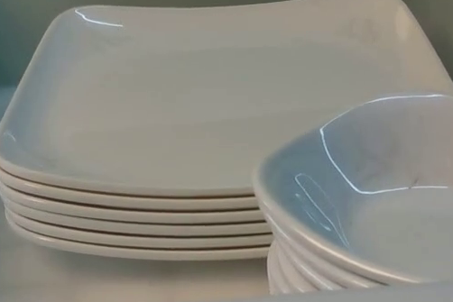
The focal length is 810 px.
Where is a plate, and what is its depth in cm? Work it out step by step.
Location: (165, 92)
Edges: (6, 110), (452, 84)
Span in pixels = √((452 - 6)² + (110 - 84)²) = 447 px
Actual span ≈ 23.6 cm
Depth = focal length × actual span / span in pixels = 810 × 23.6 / 447 = 42.8 cm
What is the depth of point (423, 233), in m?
0.282
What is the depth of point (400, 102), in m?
0.312
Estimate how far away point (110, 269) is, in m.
0.396
